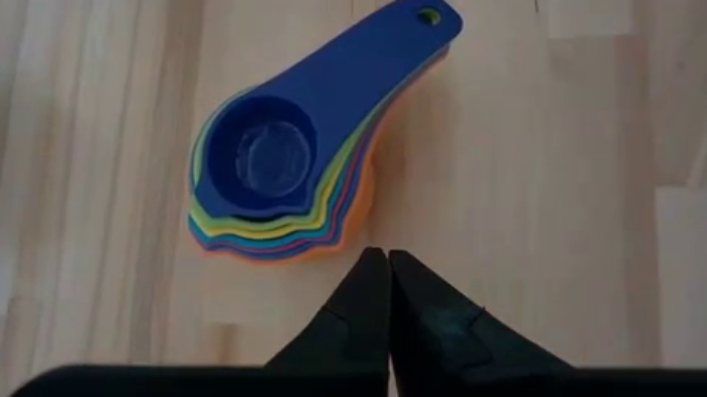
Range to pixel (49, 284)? Roughly 30.3cm.
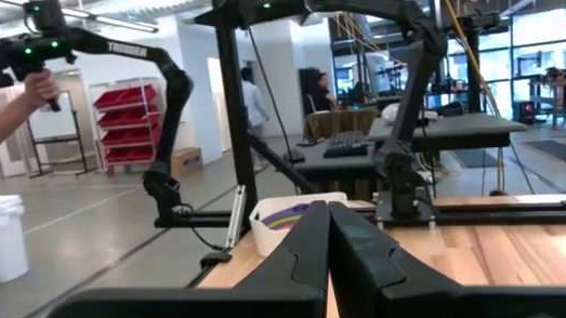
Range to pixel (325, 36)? Roughly 497.6cm.
